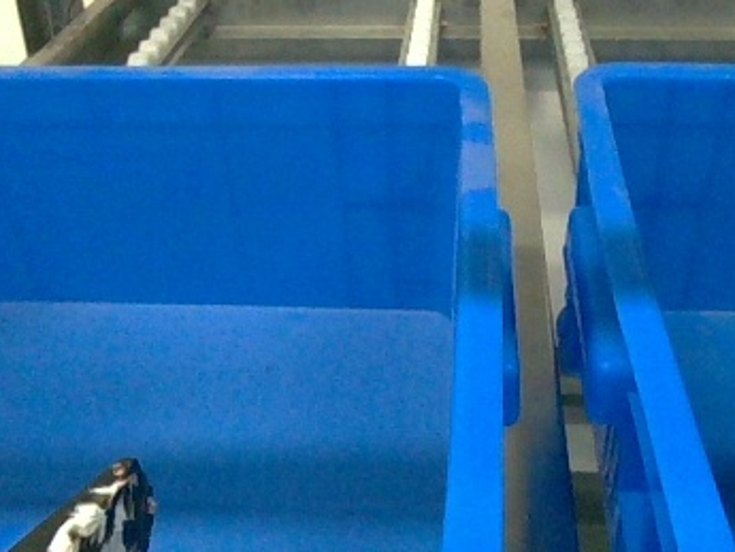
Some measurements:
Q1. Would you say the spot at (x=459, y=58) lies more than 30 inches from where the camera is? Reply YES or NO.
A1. YES

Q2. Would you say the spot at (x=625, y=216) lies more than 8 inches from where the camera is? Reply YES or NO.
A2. YES

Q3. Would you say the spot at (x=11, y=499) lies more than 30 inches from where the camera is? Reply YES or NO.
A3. NO

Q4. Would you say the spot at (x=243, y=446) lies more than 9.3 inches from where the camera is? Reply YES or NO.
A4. YES

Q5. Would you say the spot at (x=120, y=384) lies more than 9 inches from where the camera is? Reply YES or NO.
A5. YES

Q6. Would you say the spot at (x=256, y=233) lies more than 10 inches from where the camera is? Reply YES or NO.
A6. YES

